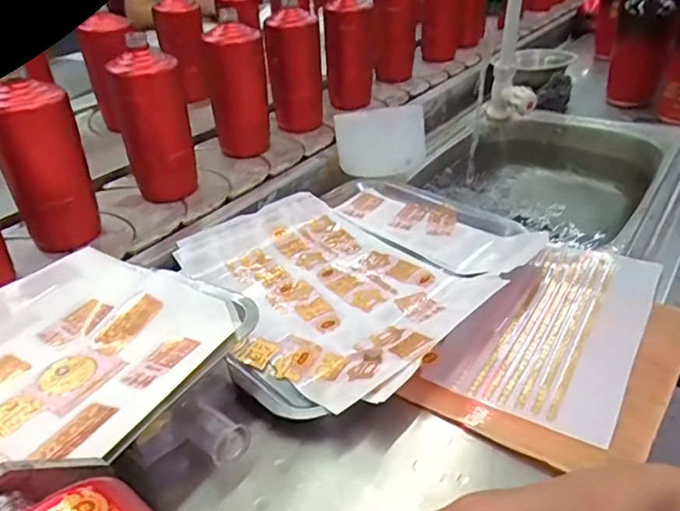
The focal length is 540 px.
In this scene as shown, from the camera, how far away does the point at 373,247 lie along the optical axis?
60.3 cm

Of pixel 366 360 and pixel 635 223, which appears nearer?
pixel 366 360

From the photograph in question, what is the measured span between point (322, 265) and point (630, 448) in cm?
33.1

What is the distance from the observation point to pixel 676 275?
51.8cm

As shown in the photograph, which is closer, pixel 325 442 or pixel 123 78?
pixel 325 442

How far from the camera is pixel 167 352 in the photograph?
414 millimetres

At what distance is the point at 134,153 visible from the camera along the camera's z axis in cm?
65.8

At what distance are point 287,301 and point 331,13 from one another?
0.55 meters

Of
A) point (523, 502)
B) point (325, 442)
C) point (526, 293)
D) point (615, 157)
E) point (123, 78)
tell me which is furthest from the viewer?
point (615, 157)

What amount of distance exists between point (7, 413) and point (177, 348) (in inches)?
4.69

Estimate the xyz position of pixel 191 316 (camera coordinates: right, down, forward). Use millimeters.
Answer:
(-121, 50, 440)

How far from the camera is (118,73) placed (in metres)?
0.60

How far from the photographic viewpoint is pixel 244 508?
36.2cm

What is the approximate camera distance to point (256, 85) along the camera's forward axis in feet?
2.52

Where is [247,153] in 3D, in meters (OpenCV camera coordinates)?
(-0.137, -0.152, 0.800)

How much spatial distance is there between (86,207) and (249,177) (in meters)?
0.21

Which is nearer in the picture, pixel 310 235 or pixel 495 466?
pixel 495 466

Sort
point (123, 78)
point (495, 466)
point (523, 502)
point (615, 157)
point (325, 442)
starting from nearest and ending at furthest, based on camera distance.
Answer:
point (523, 502) < point (495, 466) < point (325, 442) < point (123, 78) < point (615, 157)

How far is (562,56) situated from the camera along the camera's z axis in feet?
3.59

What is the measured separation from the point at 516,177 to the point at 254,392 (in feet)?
1.94

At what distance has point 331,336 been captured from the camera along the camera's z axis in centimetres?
48.7

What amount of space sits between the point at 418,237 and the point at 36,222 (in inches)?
16.64

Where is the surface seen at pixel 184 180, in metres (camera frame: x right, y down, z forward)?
(-0.197, -0.095, 0.678)
